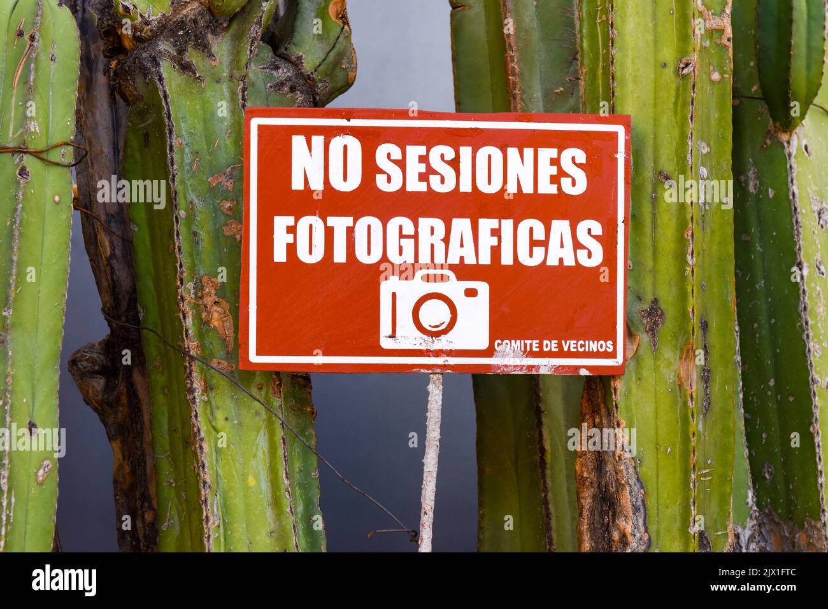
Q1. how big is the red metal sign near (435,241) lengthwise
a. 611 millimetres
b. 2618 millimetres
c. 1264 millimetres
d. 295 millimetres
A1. d

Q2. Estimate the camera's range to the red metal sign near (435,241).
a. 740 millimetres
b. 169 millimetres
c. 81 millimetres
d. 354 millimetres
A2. a

